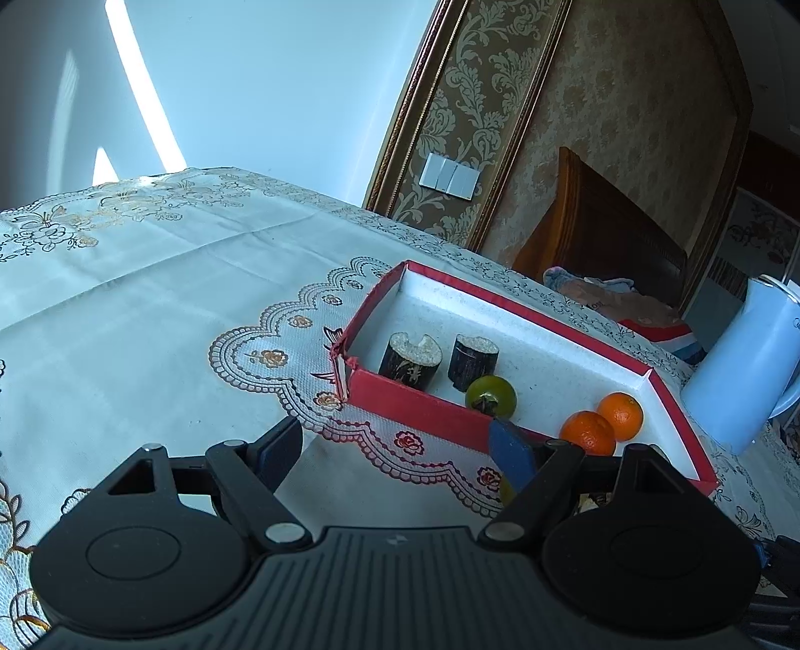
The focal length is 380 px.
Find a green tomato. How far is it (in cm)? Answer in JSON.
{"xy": [490, 393], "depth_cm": 22.5}
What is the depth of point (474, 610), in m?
0.04
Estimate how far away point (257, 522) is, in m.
0.06
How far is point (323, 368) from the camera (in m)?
0.24
